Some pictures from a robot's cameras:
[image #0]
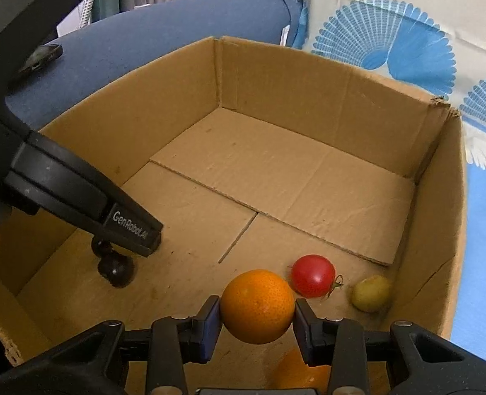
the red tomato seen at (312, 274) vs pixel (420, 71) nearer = the red tomato seen at (312, 274)
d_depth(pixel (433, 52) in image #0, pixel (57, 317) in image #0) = 225 mm
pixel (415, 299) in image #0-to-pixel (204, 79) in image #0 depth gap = 204 mm
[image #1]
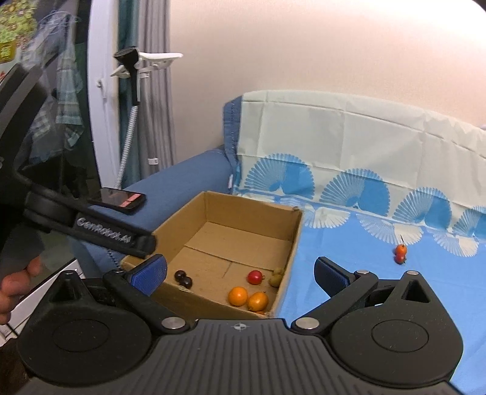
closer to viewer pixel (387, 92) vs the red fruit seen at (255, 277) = the red fruit seen at (255, 277)
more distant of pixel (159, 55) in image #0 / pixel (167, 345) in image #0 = pixel (159, 55) in image #0
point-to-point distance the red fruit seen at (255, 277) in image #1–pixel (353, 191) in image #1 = 509 mm
